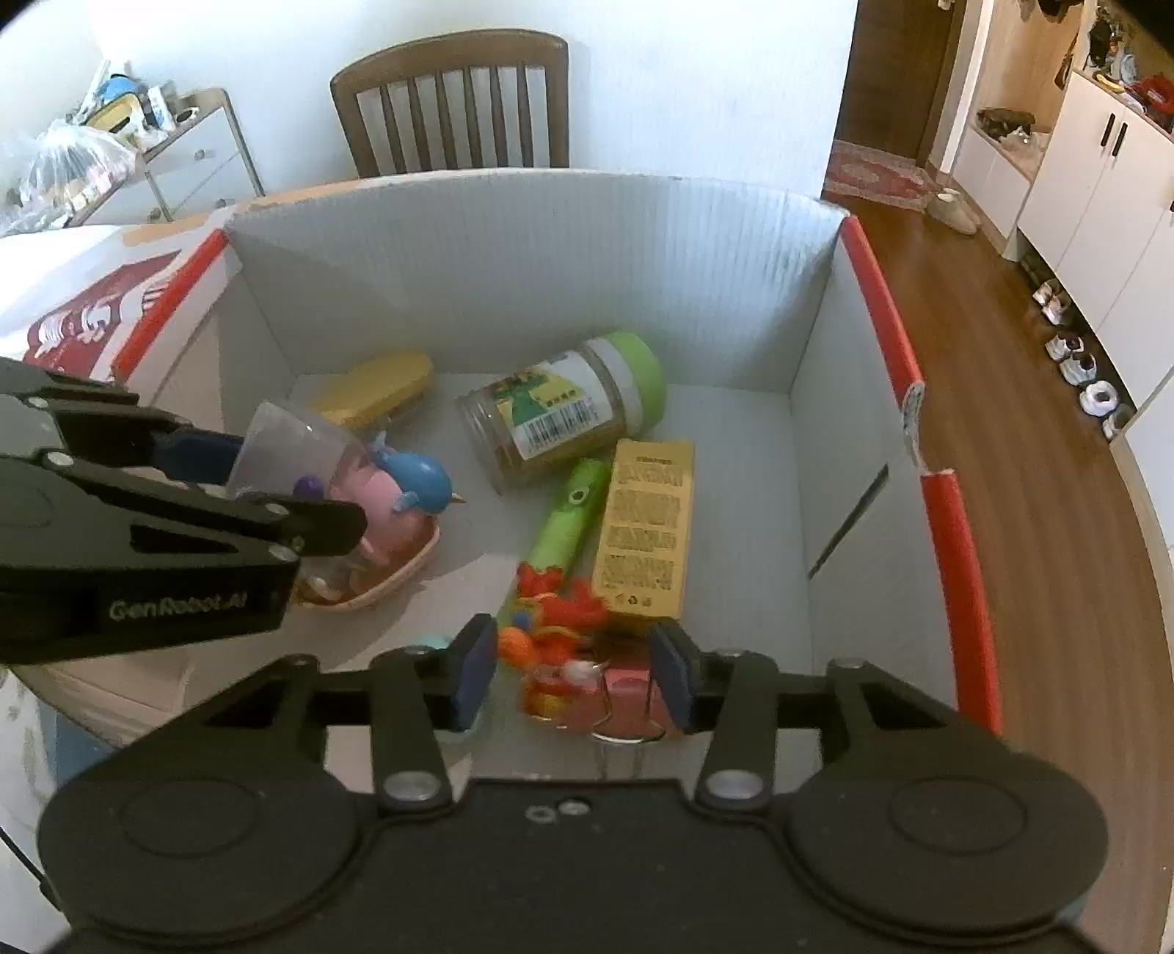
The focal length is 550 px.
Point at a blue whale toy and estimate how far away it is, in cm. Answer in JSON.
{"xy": [414, 475], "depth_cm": 19.4}
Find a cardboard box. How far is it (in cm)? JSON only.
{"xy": [513, 248], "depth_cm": 21.2}
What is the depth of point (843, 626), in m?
0.167
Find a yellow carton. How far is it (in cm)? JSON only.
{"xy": [645, 530], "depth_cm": 19.1}
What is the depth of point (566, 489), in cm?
22.1
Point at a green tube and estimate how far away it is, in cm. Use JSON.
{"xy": [564, 521], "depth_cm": 21.3}
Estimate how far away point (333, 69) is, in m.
0.772
